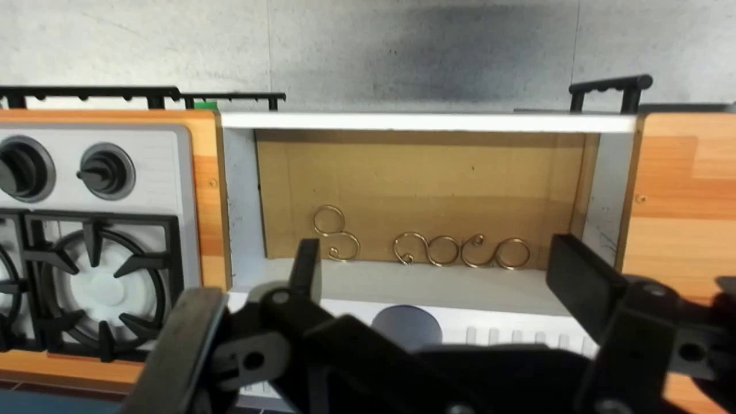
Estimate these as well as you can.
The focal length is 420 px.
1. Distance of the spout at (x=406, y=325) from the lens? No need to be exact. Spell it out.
Thirty-seven centimetres.
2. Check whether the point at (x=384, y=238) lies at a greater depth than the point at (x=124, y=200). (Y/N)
Y.
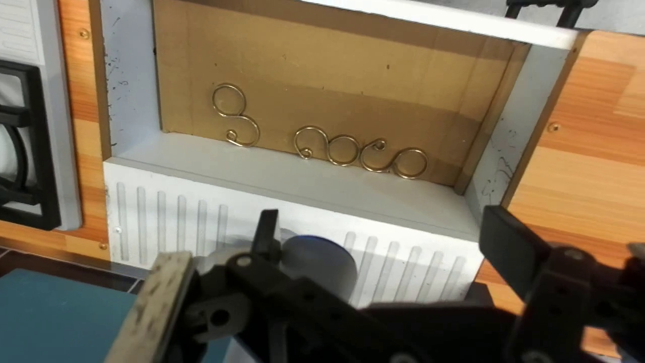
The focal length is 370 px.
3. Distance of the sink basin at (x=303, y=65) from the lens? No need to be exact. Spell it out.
Thirty-six centimetres.
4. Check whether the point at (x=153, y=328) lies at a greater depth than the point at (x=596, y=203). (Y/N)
N.
